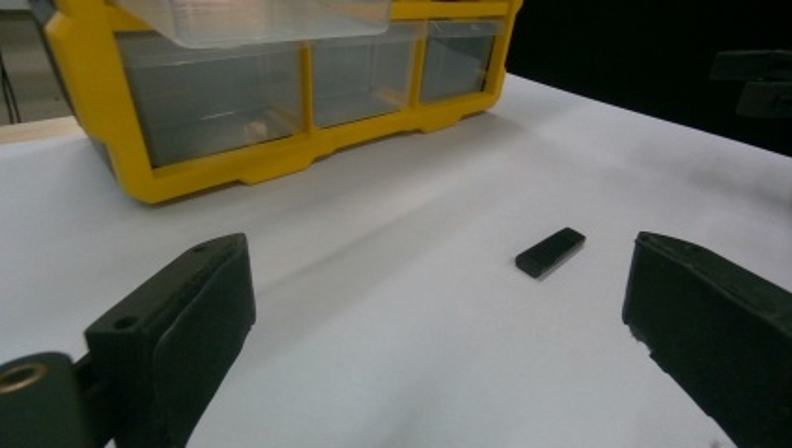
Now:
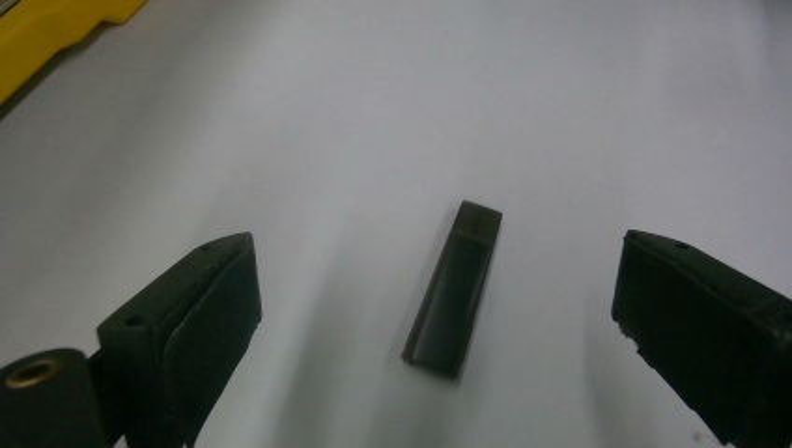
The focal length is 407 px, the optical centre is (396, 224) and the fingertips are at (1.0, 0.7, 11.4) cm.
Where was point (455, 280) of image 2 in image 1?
[551, 246]
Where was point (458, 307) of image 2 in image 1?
[549, 253]
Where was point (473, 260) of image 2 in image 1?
[563, 243]
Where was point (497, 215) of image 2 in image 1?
[583, 236]
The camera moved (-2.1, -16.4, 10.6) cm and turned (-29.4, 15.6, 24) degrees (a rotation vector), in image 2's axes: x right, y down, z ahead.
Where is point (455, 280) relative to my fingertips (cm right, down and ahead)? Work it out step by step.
Match in image 1: (551, 246)
Lens distortion: small
With the camera's turn undone = (551, 246) rotated by (29.4, -15.6, -24) degrees = (396, -16)
Disparity in y = -16 - 280 = -296 px
Pixels from centre = -16 - 224 = -240 px
Depth = (focal length · move down - pixels from centre · move ahead) / disparity = (407 · (-16.4) - (-240) · 10.6) / (-296) = (-6674.8 - (-2544)) / (-296) = -4130.8 / (-296) = 14.0 cm
Right of the camera = (x - centre x) · depth / focal length = (455 - 396) · 14.0 / 407 = 2.0 cm
Down from the camera = (y - centre y) · depth / focal length = (280 - 224) · 14.0 / 407 = 1.9 cm
From the fingertips = (right, down, depth) - fingertips = (2.0, 1.9, 14.0) - (1.0, 0.7, 11.4) = (1.0, 1.2, 2.6) cm
Between the fingers? no
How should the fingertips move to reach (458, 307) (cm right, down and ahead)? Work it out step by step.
Match in image 1: (549, 253)
Lens distortion: small
With the camera's turn undone = (549, 253) rotated by (29.4, -15.6, -24) degrees = (396, -7)
Disparity in y = -7 - 307 = -314 px
Pixels from centre = -7 - 224 = -231 px
Depth = (focal length · move down - pixels from centre · move ahead) / disparity = (407 · (-16.4) - (-231) · 10.6) / (-314) = (-6674.8 - (-2448.6)) / (-314) = -4226.2 / (-314) = 13.5 cm
Right of the camera = (x - centre x) · depth / focal length = (458 - 396) · 13.5 / 407 = 2.1 cm
Down from the camera = (y - centre y) · depth / focal length = (307 - 224) · 13.5 / 407 = 2.8 cm
From the fingertips = (right, down, depth) - fingertips = (2.1, 2.8, 13.5) - (1.0, 0.7, 11.4) = (1.1, 2.1, 2.1) cm
Between the fingers? no
